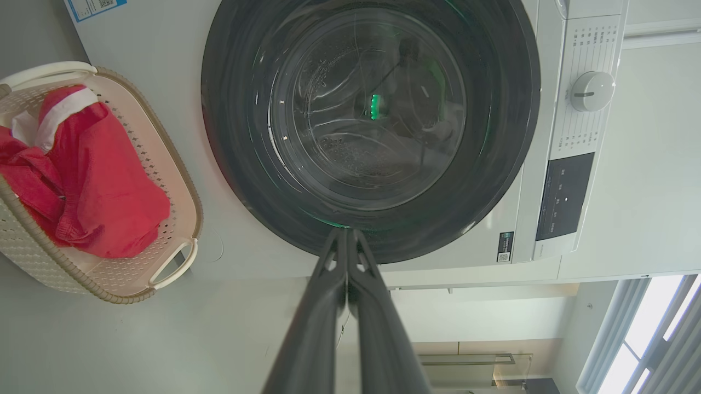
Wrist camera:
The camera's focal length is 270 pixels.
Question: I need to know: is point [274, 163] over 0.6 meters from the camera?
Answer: No.

